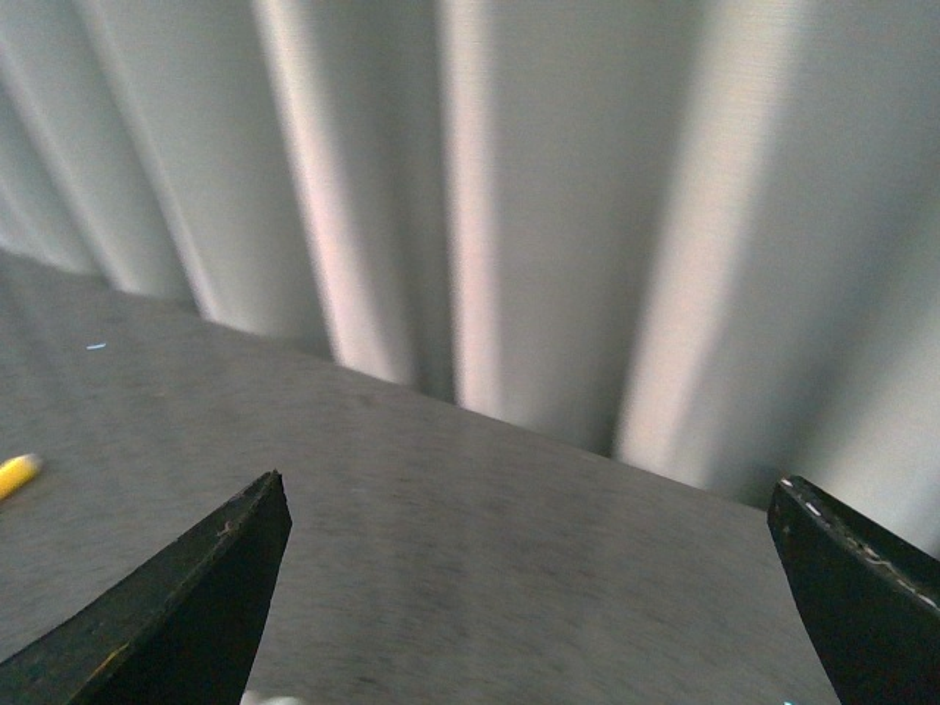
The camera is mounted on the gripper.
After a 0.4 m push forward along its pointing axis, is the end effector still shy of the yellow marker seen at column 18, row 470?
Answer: No
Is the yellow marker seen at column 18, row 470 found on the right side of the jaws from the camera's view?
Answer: No
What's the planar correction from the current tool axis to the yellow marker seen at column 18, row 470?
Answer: Left: 0.316 m, down: 0.193 m
